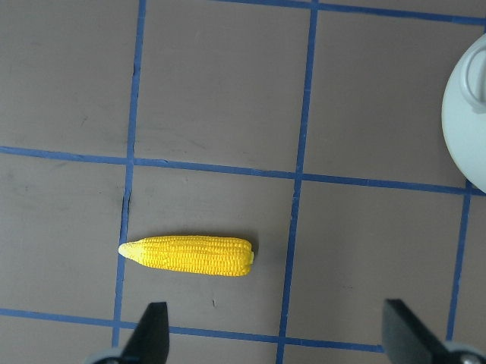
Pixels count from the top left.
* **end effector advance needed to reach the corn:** 29.2 cm
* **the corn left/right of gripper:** left
